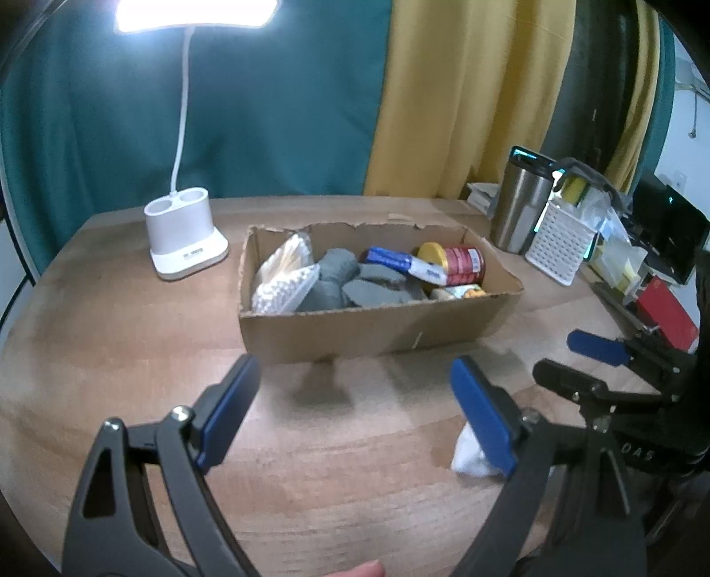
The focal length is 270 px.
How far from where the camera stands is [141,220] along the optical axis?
36.9 cm

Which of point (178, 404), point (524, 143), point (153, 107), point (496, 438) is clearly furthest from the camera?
point (524, 143)

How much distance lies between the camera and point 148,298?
24.8cm

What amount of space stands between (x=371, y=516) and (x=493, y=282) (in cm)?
25.5

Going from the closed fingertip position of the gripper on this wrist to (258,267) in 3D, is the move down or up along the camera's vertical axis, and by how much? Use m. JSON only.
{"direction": "up", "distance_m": 0.056}

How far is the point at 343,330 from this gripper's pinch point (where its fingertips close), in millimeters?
66

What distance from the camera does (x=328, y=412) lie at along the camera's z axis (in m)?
0.192

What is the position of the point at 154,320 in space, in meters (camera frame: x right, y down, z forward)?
(-0.206, 0.034, 0.228)

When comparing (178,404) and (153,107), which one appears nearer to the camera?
(178,404)

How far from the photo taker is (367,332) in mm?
203

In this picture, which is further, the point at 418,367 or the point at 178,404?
the point at 418,367

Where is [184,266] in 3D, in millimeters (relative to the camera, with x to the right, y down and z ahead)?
(-200, -26, 279)

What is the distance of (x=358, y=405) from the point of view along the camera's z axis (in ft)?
0.655

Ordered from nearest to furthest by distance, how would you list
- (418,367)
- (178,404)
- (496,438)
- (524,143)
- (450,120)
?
(496,438)
(178,404)
(418,367)
(450,120)
(524,143)

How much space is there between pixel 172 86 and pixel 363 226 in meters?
0.400

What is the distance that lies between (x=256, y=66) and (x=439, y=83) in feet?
1.008

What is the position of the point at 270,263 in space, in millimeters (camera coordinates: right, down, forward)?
(-74, -22, 239)

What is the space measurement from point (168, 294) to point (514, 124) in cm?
71.4

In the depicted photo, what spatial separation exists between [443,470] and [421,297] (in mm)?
155

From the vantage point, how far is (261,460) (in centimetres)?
15.5

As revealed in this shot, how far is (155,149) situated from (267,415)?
471 millimetres

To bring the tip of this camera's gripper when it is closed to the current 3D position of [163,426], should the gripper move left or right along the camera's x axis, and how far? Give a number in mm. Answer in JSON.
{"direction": "left", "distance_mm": 57}

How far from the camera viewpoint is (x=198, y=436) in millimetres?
62

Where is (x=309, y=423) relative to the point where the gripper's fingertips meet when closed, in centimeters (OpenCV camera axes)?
(-3.1, 6.7, 5.3)

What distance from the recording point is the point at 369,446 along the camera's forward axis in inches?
6.87

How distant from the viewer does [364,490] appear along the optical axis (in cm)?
14.8

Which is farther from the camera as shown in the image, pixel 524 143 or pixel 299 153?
pixel 524 143
